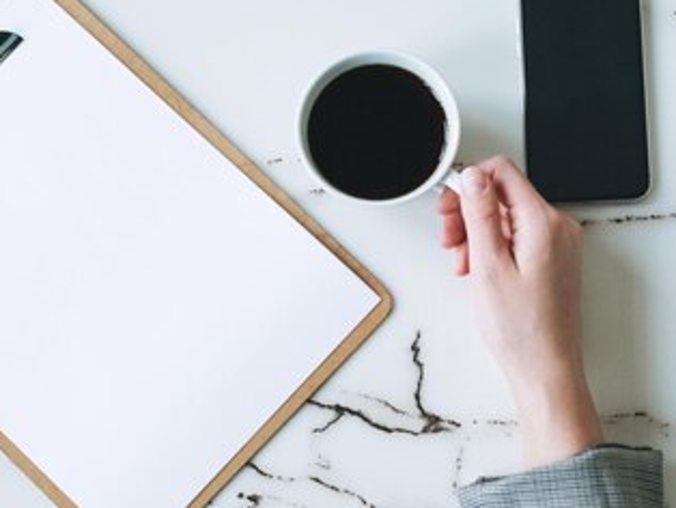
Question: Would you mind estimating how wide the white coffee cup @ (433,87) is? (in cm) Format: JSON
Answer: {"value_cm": 9.0}

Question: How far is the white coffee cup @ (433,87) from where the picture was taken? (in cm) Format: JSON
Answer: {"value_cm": 107.1}

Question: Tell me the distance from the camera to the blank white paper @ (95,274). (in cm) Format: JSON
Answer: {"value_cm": 111.7}

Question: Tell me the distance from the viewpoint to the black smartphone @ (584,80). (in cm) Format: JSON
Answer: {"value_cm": 110.1}

